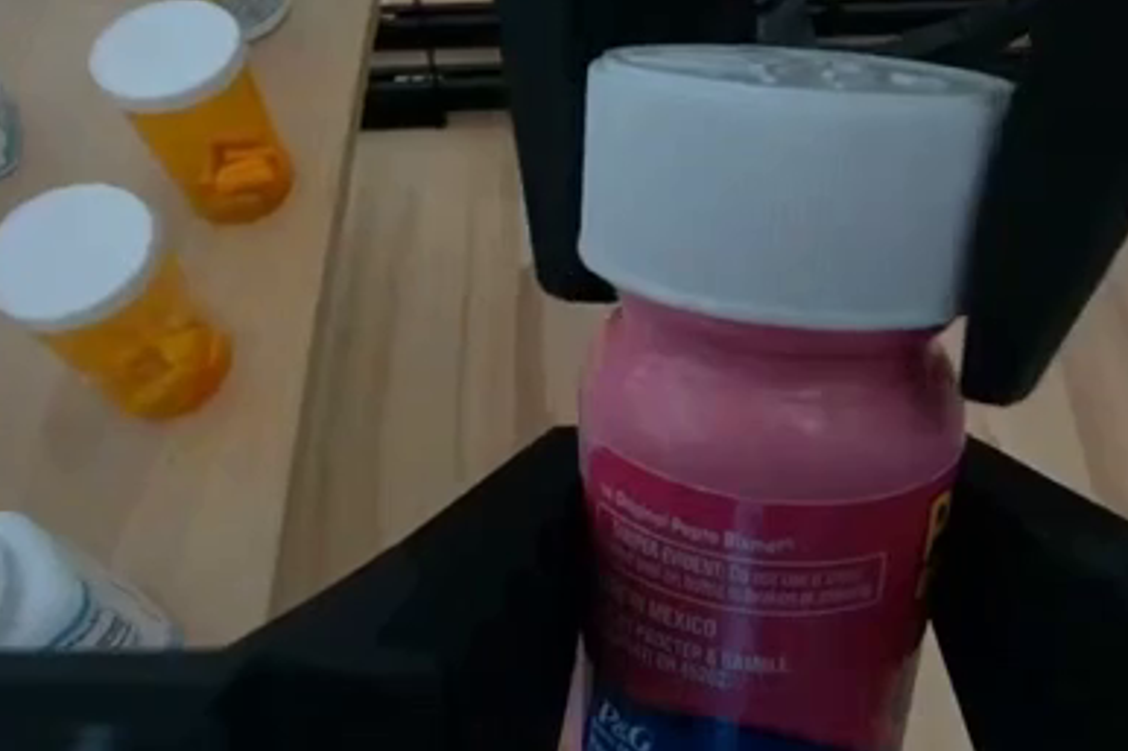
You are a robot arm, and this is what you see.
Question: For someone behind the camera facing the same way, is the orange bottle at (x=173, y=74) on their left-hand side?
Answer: yes

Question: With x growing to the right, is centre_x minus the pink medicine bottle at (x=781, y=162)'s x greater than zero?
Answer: no

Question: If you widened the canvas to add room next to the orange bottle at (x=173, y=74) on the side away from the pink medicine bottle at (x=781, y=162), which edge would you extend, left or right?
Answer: left

